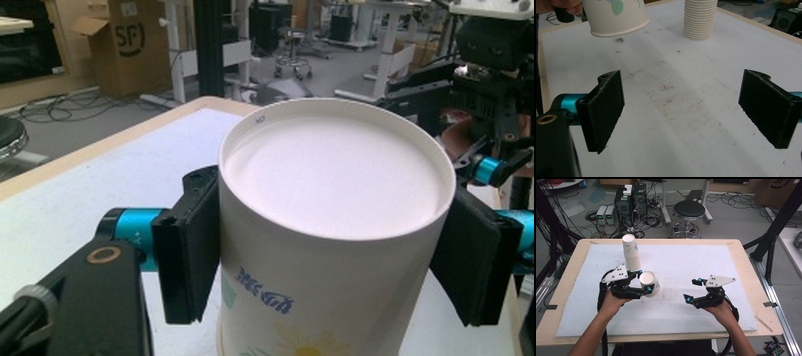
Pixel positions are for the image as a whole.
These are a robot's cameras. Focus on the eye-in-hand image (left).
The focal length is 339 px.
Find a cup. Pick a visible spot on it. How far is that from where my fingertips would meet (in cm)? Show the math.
Where the fingertips would meet: at (318, 208), depth ~ 11.4 cm
Cup: at (333, 240), depth ~ 7.0 cm
Ahead = object depth - fingertip depth = 7.0 - 11.4 = -4.4 cm
Right of the fingertips ~ 0.0 cm
Down from the fingertips ~ 0.4 cm
Distance = sqrt(ahead**2 + right**2 + down**2) = sqrt((-4.4)**2 + 0.0**2 + 0.4**2) = 4.4 cm
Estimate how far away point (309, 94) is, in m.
2.084
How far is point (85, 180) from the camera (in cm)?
40.6
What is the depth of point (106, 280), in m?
0.061
